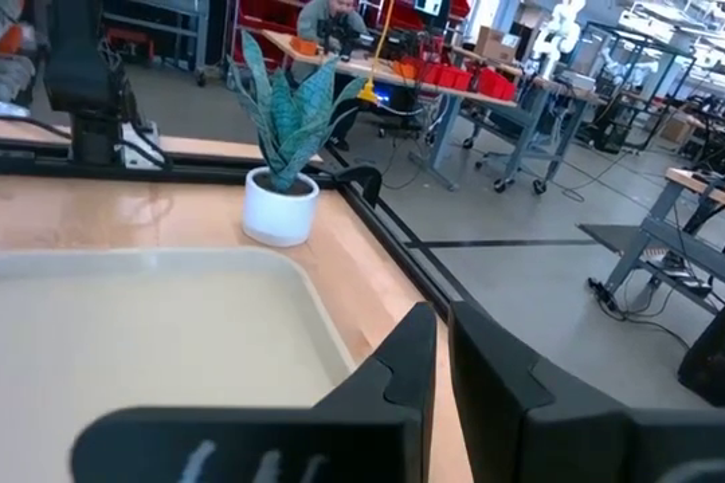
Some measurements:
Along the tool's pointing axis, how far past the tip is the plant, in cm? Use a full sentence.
Depth-wise, along the approach, the plant lies in front of the fingers by 42.6 centimetres.
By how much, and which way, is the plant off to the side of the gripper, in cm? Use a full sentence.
The arm's lateral step to align the jaws with the plant is 13.7 centimetres left.
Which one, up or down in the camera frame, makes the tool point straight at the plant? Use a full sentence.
In image space, the end effector points at the plant after moving up.
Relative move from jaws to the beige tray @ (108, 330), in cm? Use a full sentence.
Reaching the beige tray means the fingers travel 26.4 centimetres left, 14.7 centimetres down and 22.5 centimetres forward.
